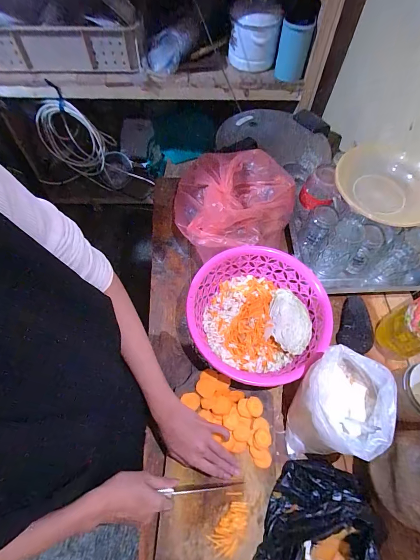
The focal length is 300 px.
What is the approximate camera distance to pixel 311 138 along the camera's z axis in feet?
3.55

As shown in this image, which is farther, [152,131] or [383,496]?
[152,131]

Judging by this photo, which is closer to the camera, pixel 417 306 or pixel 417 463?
pixel 417 463

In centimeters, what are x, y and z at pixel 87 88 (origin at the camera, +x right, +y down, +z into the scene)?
(-46.9, -73.2, 113.6)

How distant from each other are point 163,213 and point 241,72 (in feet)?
2.68

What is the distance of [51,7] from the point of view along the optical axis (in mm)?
1026

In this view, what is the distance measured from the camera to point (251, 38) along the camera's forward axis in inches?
43.70

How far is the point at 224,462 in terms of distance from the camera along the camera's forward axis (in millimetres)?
475

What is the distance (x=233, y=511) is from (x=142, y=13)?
5.543ft

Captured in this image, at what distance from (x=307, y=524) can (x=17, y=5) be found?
1.64 metres

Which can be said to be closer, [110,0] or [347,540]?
[347,540]

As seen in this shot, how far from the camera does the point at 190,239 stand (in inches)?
23.99

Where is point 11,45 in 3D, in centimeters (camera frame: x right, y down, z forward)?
(-74.1, -87.6, 111.1)

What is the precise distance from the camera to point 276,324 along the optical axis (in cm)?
58.0

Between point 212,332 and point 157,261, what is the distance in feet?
0.69

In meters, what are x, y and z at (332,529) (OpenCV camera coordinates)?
(0.173, 0.355, 0.422)

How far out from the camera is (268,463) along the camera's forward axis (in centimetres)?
48.4

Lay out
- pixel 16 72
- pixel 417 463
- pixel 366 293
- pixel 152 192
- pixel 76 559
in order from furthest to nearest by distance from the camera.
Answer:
pixel 152 192
pixel 16 72
pixel 76 559
pixel 366 293
pixel 417 463

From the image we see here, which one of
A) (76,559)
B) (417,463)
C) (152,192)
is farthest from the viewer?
(152,192)

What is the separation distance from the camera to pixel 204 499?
467 mm

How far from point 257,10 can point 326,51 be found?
0.33 metres

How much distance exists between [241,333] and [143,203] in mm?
1205

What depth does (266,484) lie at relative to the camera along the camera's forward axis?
0.48 meters
